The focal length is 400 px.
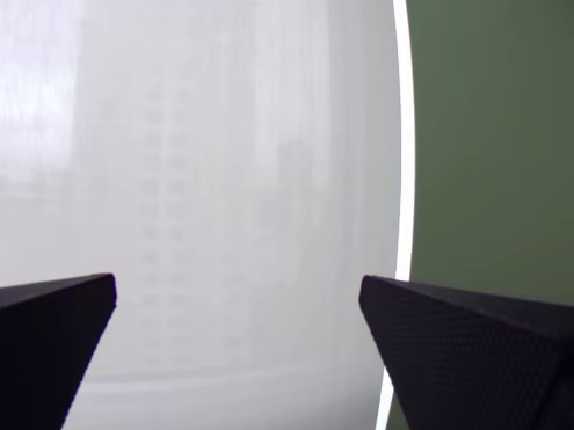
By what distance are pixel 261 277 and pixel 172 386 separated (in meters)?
0.187

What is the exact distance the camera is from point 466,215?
705 millimetres

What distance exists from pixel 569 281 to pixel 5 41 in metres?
1.453

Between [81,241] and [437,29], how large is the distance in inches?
26.54

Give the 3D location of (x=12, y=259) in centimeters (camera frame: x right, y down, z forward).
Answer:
(-30.8, 5.6, 37.2)

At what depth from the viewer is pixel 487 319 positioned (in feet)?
0.197

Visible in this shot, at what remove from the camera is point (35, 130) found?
1.229ft

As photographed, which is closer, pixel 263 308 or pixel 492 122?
pixel 263 308

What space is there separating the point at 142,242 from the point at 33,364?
400mm

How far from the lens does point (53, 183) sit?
39.0 cm

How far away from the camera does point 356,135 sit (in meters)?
0.569

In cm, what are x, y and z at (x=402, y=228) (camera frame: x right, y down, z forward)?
(18.7, 2.4, 62.5)

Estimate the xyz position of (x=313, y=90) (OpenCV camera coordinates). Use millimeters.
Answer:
(39, -170, 532)

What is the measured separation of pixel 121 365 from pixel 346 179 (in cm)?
39.4

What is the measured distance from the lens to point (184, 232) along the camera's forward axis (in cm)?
46.5

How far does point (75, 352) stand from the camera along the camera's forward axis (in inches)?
3.10

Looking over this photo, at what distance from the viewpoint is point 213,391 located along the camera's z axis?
1.625 feet

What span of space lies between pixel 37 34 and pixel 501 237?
0.898 metres

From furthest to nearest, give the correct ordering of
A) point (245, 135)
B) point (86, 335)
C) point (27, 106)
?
1. point (245, 135)
2. point (27, 106)
3. point (86, 335)

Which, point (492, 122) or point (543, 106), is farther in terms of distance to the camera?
point (543, 106)

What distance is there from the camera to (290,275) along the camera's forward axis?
0.534 metres

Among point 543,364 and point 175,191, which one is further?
point 175,191

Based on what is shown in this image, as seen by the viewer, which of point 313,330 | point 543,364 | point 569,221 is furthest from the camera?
point 569,221
